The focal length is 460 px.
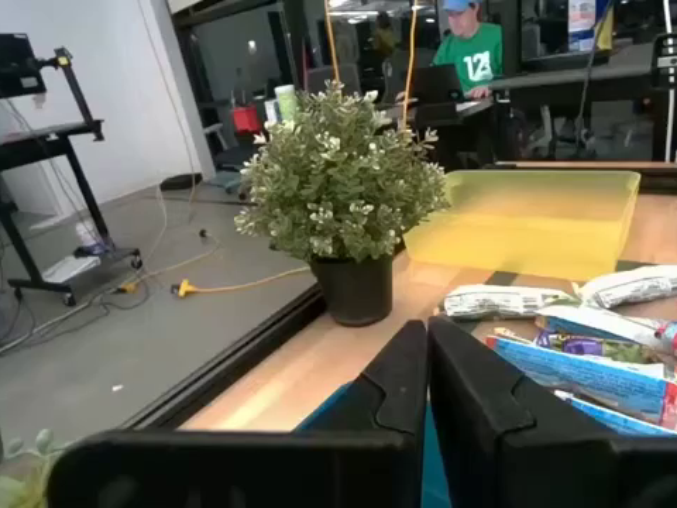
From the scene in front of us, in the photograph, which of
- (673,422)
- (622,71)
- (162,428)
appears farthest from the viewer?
(622,71)

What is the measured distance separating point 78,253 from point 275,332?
3151 mm

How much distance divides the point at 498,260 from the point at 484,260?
0.017 meters

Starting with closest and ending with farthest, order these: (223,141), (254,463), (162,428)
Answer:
(254,463) → (162,428) → (223,141)

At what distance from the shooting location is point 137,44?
12.777 feet

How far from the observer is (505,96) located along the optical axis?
99.8cm

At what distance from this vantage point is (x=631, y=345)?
0.315 meters

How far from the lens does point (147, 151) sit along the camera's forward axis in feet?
13.559

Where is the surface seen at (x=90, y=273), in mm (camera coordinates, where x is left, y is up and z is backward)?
(1590, -124, -3059)

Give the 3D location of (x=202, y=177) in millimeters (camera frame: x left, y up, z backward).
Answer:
(1272, 723, -4412)

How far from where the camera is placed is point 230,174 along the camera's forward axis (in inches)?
170.46

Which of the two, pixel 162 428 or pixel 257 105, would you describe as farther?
pixel 257 105

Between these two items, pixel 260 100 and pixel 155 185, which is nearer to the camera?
pixel 260 100

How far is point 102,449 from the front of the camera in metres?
0.036

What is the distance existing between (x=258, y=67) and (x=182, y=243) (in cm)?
151.4

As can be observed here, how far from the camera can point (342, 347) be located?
424mm

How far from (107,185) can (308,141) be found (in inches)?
163.27

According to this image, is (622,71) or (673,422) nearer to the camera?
(673,422)

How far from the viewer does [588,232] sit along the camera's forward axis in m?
0.421

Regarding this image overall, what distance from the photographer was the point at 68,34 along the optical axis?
11.793 ft

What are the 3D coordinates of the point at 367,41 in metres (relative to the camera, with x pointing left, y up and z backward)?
(-0.216, 1.552, -3.333)

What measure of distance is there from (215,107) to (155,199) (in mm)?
1141

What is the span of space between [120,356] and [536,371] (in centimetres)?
205.4
